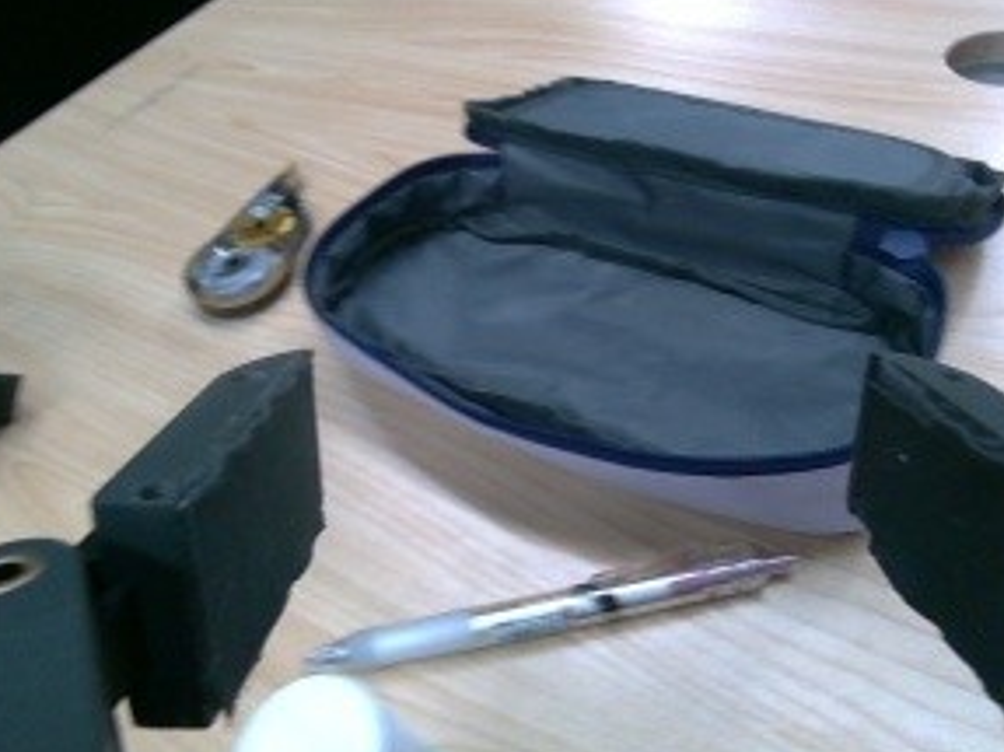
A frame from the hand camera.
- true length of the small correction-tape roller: 7.2 centimetres
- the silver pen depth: 22.6 centimetres
